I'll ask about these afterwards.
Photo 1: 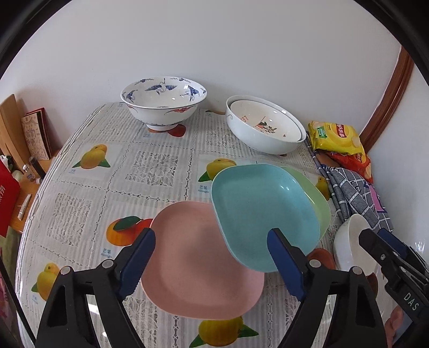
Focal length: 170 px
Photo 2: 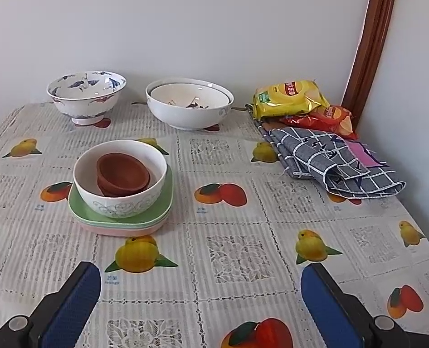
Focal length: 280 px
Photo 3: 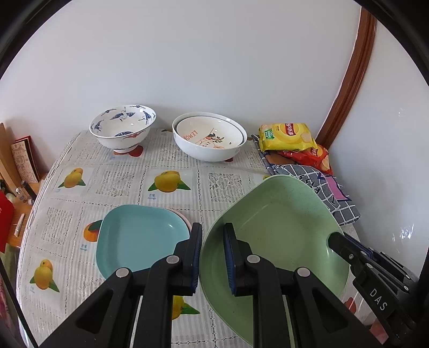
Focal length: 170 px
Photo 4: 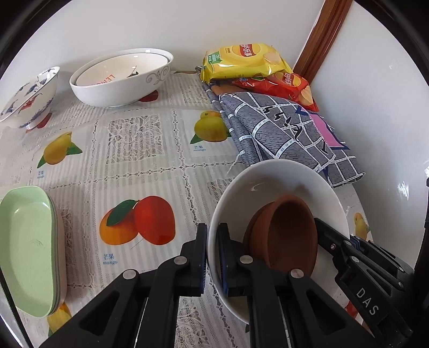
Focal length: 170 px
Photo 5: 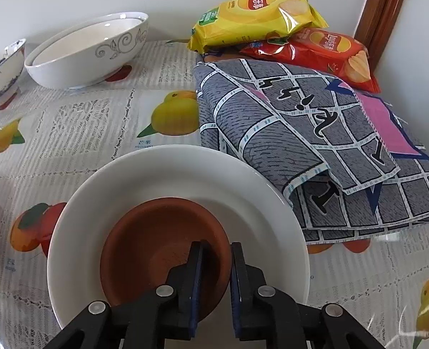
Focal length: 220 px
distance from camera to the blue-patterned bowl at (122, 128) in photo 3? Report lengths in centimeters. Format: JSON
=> {"result_cm": 41.0}
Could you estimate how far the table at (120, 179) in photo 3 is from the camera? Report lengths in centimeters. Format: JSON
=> {"result_cm": 32.5}
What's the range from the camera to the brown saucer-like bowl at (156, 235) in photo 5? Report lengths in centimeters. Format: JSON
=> {"result_cm": 11.7}
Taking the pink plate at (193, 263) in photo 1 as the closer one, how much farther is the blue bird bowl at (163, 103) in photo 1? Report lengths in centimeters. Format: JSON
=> {"result_cm": 16.9}
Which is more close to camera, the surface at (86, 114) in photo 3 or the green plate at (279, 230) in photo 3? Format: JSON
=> {"result": "green plate at (279, 230) in photo 3"}
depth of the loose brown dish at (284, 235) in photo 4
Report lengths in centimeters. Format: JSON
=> {"result_cm": 12.4}
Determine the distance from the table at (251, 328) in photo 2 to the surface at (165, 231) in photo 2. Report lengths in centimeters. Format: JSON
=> {"result_cm": 17.1}
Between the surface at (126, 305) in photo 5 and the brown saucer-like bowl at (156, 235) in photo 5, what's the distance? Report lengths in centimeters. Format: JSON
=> {"result_cm": 5.2}
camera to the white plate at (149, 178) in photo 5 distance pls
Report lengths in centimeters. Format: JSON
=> {"result_cm": 11.7}
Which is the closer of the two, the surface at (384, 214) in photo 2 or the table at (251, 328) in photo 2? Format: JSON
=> {"result": "table at (251, 328) in photo 2"}
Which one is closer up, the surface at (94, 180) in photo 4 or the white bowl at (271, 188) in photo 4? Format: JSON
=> {"result": "white bowl at (271, 188) in photo 4"}
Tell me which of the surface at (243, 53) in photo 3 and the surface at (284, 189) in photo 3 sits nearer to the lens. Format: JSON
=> {"result": "surface at (284, 189) in photo 3"}
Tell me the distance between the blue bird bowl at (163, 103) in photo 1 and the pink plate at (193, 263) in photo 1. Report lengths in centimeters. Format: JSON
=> {"result_cm": 35.4}
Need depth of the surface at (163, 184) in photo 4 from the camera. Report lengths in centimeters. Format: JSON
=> {"result_cm": 18.1}
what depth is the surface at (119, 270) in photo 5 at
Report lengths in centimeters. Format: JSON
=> {"result_cm": 10.2}
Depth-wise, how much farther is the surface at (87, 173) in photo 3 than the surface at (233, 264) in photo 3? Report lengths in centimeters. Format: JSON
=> {"result_cm": 23.9}
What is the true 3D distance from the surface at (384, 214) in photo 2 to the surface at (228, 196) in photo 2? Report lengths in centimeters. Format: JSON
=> {"result_cm": 31.9}
